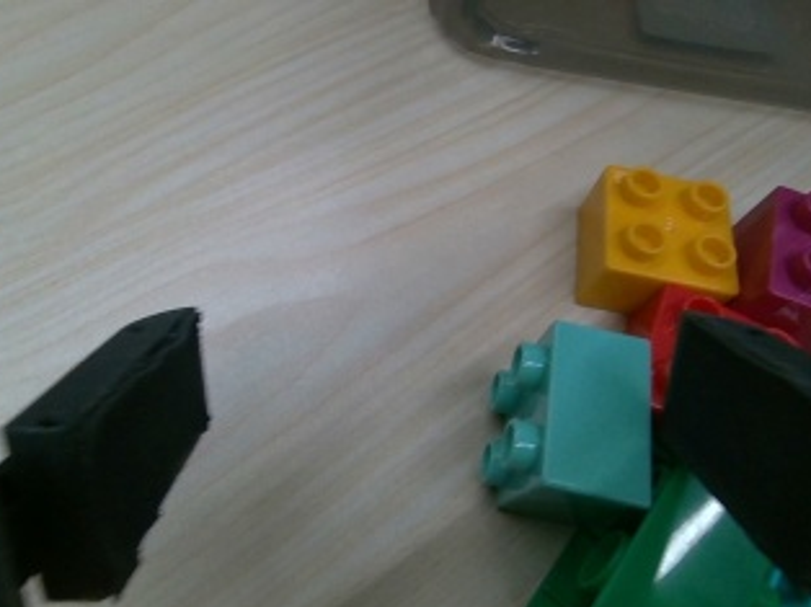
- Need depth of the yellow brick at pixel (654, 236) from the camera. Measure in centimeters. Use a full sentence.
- The camera sees the yellow brick at pixel (654, 236) at a depth of 13.1 cm.
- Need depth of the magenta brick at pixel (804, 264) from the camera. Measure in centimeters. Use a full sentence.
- The camera sees the magenta brick at pixel (804, 264) at a depth of 11.7 cm.
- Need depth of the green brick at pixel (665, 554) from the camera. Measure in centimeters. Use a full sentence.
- The camera sees the green brick at pixel (665, 554) at a depth of 9.2 cm.
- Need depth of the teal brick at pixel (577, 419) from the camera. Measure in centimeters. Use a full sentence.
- The camera sees the teal brick at pixel (577, 419) at a depth of 10.2 cm.
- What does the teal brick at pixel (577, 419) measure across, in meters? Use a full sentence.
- Width-wise, the teal brick at pixel (577, 419) comes in at 0.026 m.
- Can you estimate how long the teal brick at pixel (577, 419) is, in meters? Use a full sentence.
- Taking its longest dimension, the teal brick at pixel (577, 419) measures about 0.039 m.
